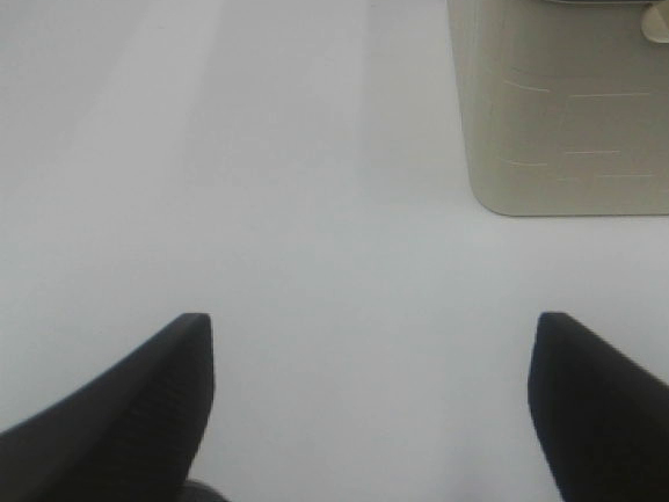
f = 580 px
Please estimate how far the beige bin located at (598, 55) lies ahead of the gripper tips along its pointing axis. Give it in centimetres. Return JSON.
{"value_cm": 19.1}

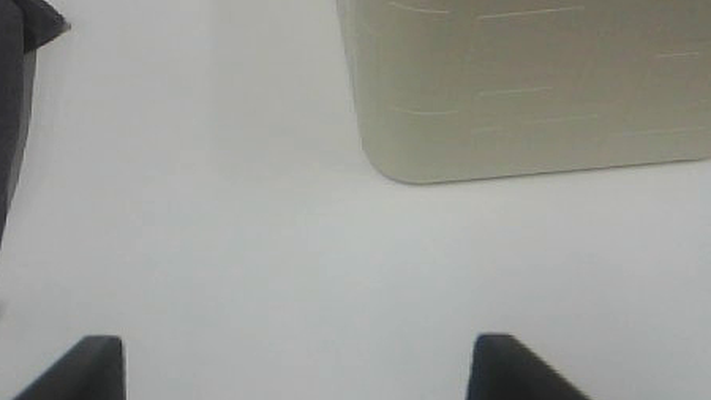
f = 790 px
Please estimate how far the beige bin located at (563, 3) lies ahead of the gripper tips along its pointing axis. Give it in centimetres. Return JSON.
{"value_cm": 21.1}

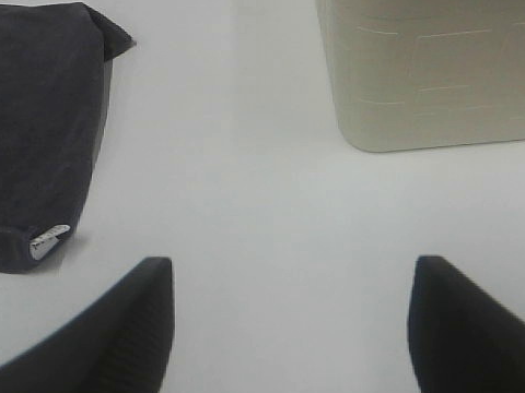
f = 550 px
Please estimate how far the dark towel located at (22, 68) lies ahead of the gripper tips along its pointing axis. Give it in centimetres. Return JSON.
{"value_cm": 35.9}

